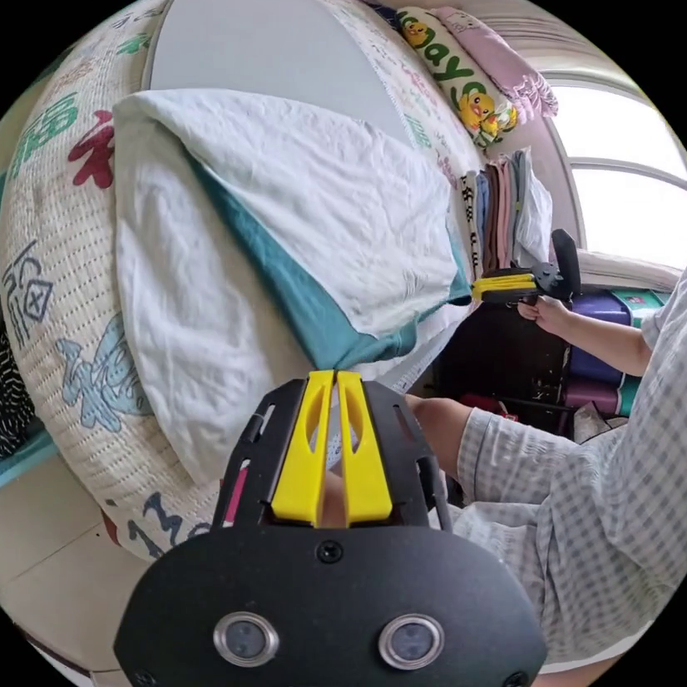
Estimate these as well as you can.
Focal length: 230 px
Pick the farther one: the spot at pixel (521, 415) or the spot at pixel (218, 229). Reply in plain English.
As for the spot at pixel (521, 415) and the spot at pixel (218, 229), the farther away is the spot at pixel (521, 415).
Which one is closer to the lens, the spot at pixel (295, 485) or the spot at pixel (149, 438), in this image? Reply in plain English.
The nearer to the camera, of the spot at pixel (295, 485) and the spot at pixel (149, 438), is the spot at pixel (295, 485).
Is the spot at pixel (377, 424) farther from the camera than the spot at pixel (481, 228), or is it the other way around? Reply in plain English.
Depth comparison of the spot at pixel (377, 424) and the spot at pixel (481, 228): the farther is the spot at pixel (481, 228).
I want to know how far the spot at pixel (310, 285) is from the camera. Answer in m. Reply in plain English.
From the lens, the spot at pixel (310, 285) is about 0.172 metres away.
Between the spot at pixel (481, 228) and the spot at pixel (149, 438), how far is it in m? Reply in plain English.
The distance separating the spot at pixel (149, 438) and the spot at pixel (481, 228) is roughly 0.784 metres.
